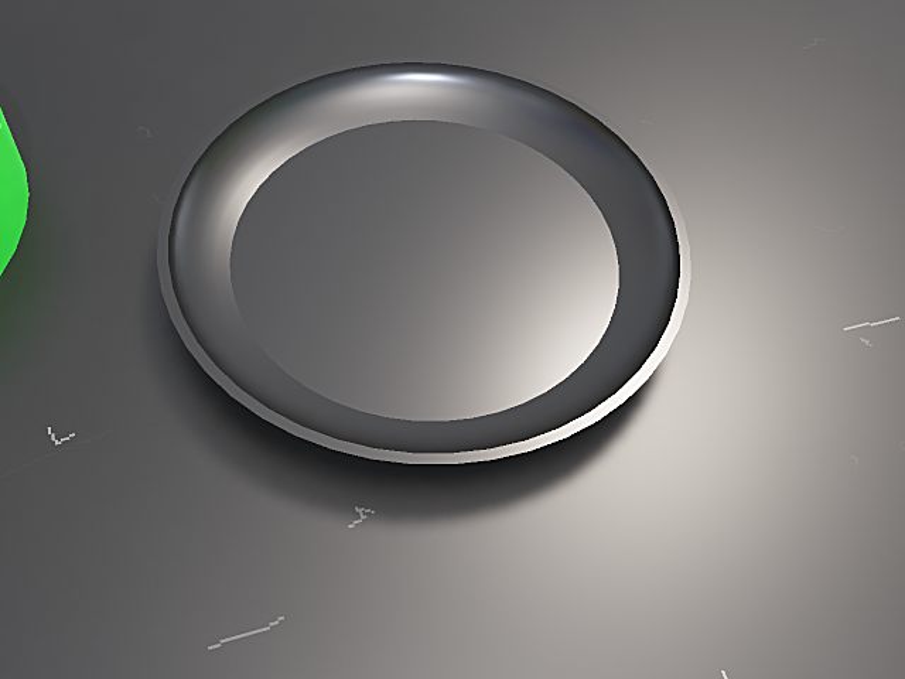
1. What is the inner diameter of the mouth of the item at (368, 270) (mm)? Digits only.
127
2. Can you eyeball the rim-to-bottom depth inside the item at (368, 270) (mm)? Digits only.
10
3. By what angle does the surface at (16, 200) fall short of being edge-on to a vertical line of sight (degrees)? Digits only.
0
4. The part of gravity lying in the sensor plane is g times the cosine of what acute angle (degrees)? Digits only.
55
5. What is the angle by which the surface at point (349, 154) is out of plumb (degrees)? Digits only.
90
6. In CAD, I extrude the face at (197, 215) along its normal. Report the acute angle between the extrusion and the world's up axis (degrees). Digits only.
33
